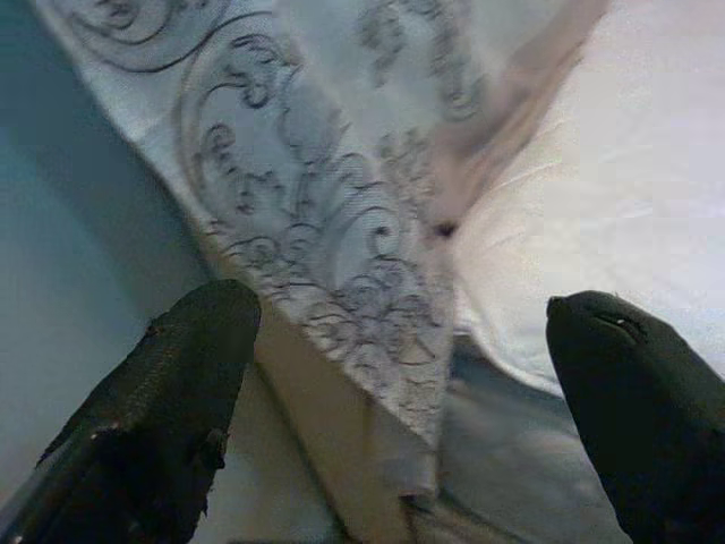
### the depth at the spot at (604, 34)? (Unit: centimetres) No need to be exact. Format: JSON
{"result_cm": 78}

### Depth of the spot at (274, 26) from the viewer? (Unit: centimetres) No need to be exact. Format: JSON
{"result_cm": 22}

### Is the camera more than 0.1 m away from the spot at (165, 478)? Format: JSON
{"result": false}

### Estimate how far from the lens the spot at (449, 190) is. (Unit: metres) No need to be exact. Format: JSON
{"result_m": 0.45}

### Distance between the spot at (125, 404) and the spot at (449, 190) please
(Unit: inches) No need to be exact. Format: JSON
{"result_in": 16}

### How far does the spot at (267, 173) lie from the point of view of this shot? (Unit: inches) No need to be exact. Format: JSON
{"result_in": 9}

